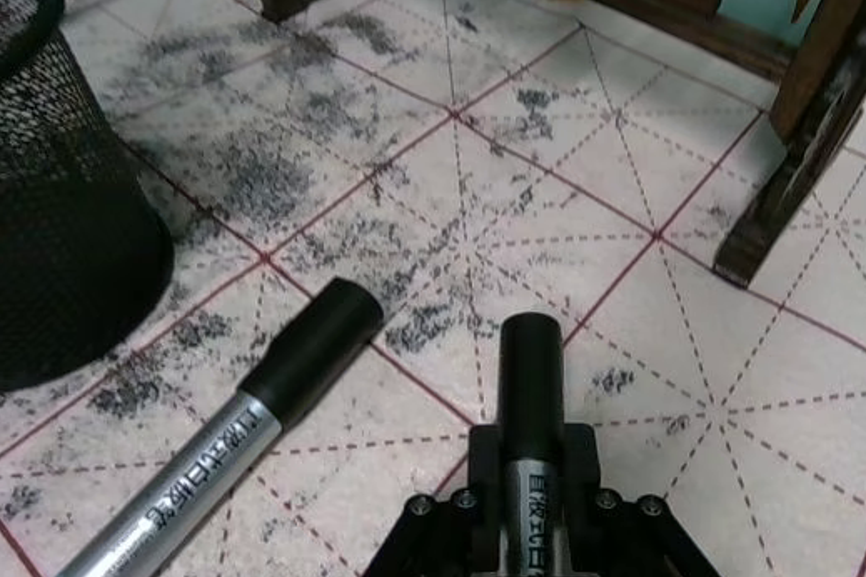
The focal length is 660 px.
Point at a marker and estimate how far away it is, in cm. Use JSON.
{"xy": [327, 336], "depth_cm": 19.5}
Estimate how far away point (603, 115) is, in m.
0.29
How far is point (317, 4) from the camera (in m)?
0.34
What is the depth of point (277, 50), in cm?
31.3
